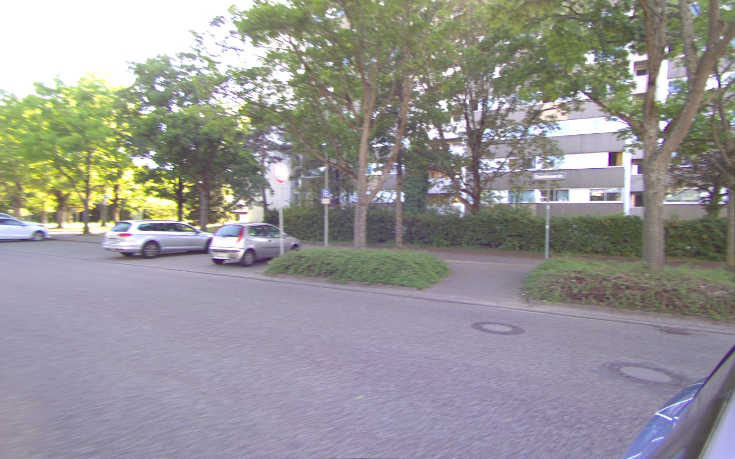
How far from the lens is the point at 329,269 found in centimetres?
1040

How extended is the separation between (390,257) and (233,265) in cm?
602

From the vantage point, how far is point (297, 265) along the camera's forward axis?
1084 centimetres

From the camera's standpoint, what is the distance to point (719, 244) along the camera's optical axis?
47.0 feet

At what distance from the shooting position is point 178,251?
56.1 feet

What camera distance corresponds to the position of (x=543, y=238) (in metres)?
17.0

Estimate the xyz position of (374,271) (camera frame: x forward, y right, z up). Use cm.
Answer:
(983, 32, -116)

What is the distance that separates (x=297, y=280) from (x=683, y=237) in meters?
15.1

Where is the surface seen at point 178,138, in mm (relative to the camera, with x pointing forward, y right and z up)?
(18301, -8874, 4004)

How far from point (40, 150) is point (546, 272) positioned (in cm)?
2674

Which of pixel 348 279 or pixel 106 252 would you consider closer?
pixel 348 279

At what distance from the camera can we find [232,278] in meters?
10.4

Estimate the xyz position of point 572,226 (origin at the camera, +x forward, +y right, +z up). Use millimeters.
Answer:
(16470, 9099, -66)

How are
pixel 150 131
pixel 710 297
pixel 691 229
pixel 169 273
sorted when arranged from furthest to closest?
pixel 150 131, pixel 691 229, pixel 169 273, pixel 710 297

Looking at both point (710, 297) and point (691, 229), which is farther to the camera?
point (691, 229)

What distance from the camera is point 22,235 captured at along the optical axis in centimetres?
2235

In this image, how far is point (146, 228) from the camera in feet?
49.1

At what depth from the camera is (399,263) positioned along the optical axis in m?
9.73

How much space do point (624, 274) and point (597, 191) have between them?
33.8m

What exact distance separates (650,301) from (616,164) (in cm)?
2991

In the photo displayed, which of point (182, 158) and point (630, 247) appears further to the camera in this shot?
point (182, 158)

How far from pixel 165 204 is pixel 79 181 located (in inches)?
329

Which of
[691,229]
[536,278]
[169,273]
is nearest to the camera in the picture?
[536,278]
